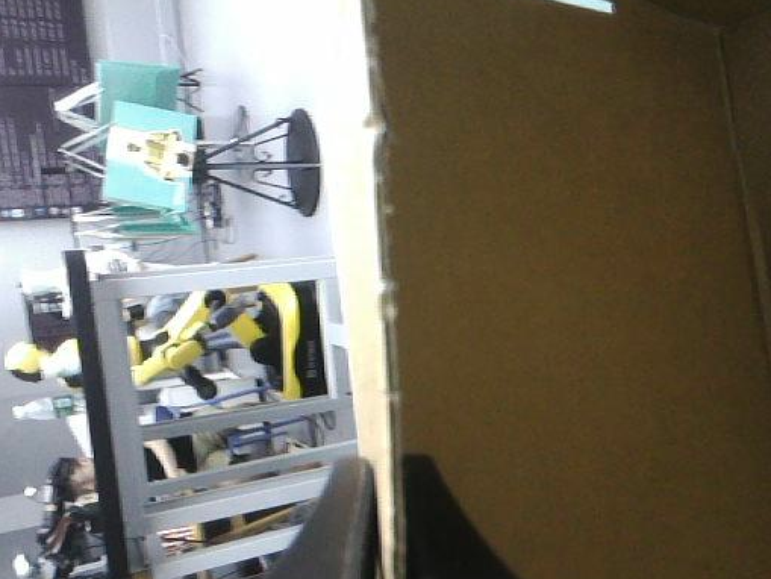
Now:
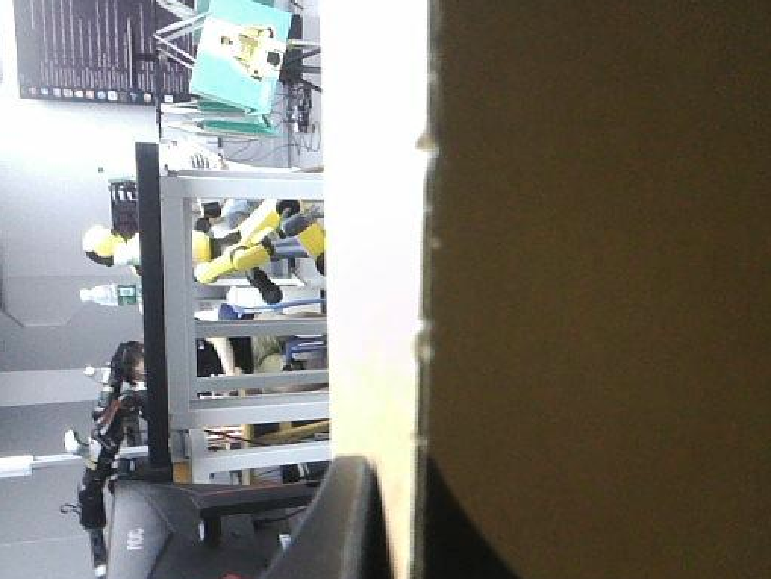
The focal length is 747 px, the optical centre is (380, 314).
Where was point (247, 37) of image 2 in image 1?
[154, 142]
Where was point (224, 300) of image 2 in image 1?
[159, 403]
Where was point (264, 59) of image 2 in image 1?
[174, 161]
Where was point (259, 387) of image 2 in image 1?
[207, 485]
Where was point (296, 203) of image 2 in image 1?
[222, 295]
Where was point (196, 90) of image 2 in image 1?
[108, 197]
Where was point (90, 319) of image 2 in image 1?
[15, 442]
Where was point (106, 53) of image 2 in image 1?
[7, 173]
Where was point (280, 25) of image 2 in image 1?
[186, 127]
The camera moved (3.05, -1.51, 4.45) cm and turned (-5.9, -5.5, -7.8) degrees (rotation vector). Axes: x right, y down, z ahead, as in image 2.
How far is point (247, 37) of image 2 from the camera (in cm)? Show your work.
Same point in image 1: (154, 142)
Lens distortion: small
Without the rotation = (154, 142) rotated by (5.9, 5.5, 7.8) degrees = (255, 39)
Shift in x = 255 - 247 = 8 px, too small to triangulate
Estimated depth ≈ 304.4 cm
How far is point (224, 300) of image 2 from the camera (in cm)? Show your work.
Same point in image 1: (159, 403)
Lens distortion: small
Without the rotation = (159, 403) rotated by (5.9, 5.5, 7.8) degrees = (231, 300)
Shift in x = 231 - 224 = 7 px, too small to triangulate
Estimated depth ≈ 364.4 cm
